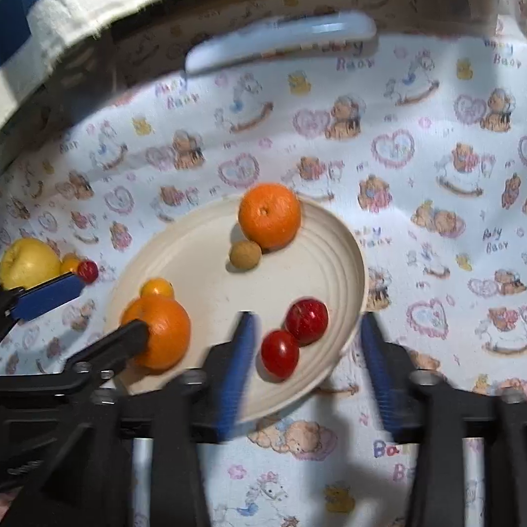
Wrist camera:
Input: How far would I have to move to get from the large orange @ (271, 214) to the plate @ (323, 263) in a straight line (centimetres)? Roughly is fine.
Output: approximately 5 centimetres
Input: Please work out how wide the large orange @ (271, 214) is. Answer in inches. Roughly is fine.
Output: approximately 2 inches
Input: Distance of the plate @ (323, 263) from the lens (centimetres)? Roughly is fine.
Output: approximately 22 centimetres
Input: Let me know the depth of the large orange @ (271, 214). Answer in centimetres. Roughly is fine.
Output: approximately 22 centimetres
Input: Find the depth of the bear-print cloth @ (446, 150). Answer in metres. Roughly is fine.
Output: approximately 0.22 metres
